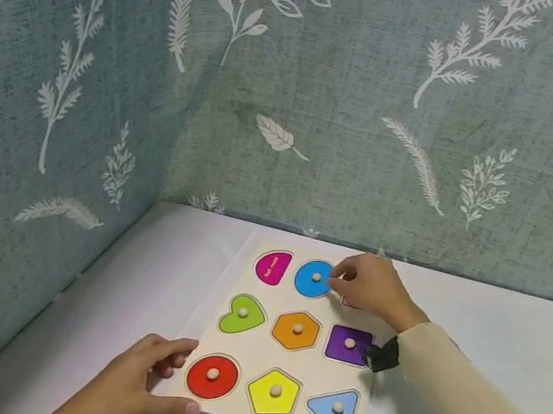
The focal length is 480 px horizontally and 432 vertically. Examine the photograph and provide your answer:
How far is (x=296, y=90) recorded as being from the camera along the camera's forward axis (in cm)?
70.2

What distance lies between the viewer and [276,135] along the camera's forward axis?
29.60 inches

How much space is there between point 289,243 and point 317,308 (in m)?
0.15

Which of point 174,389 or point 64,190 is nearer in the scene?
point 64,190

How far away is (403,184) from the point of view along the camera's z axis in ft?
2.33

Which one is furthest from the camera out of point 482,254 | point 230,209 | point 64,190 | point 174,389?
point 230,209

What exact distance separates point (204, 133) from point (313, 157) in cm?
18.3

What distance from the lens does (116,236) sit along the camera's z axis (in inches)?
29.83

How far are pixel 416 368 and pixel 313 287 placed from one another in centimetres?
23.9

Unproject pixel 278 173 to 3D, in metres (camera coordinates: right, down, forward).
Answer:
(0.004, -0.060, 0.786)

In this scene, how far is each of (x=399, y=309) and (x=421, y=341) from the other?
6.7 centimetres

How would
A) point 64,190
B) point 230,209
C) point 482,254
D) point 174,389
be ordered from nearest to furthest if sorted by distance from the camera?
point 64,190
point 174,389
point 482,254
point 230,209

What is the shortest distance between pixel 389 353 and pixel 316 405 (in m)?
0.10

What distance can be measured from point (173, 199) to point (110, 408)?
42.1cm

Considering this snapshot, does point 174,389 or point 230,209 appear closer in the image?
point 174,389

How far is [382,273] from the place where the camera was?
0.60 metres

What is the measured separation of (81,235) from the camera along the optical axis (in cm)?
62.1

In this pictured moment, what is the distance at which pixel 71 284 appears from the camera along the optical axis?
0.71 metres

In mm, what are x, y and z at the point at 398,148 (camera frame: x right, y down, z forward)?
(178, -94, 683)

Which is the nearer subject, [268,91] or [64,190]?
[64,190]

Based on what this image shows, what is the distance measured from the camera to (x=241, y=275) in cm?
73.0

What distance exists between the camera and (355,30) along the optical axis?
2.055 feet

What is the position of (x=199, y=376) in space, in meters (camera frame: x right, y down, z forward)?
(-0.086, 0.217, 0.601)
